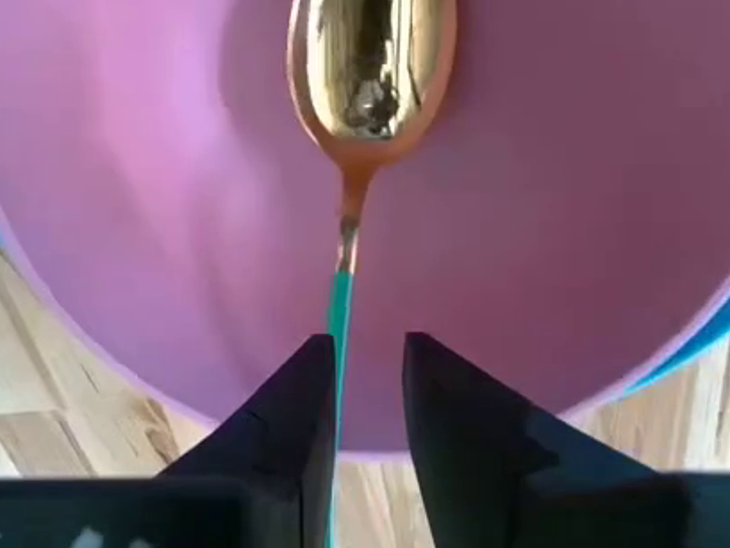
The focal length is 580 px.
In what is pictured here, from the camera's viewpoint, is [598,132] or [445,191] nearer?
[598,132]

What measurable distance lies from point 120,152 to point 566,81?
0.356 ft

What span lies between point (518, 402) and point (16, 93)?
4.46 inches

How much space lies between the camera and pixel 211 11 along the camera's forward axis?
0.149 meters

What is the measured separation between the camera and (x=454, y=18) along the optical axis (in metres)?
0.130

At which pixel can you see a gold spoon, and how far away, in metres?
(373,43), 0.128 metres

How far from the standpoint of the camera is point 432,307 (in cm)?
14.9

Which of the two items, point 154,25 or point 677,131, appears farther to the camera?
point 154,25

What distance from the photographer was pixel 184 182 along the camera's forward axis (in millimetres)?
160

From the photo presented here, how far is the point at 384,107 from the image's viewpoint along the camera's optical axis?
0.134 meters

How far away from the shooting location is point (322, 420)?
0.075 m

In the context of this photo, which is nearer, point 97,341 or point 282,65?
point 97,341

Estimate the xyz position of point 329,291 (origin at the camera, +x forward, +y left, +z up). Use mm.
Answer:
(158, 10, -5)

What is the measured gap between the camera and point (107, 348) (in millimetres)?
131

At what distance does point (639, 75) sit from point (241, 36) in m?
0.099

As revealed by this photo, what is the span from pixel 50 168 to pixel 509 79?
0.110 meters

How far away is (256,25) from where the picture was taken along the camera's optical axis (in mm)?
154

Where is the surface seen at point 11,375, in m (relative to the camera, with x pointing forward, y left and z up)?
(0.242, 0.155, -0.045)
